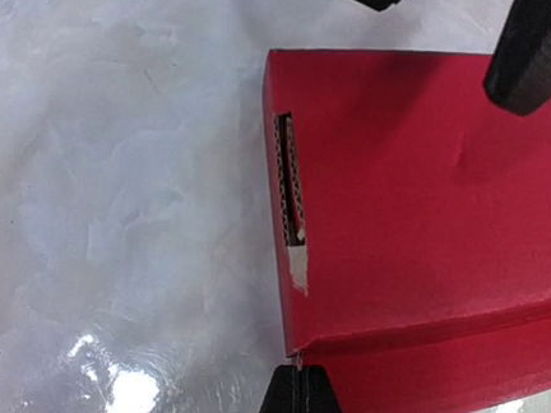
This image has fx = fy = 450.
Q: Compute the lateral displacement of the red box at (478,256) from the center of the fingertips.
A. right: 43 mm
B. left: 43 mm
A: A. right: 43 mm
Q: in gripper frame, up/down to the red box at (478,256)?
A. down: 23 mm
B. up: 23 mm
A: B. up: 23 mm
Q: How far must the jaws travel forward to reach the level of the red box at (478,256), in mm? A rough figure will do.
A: 16 mm.
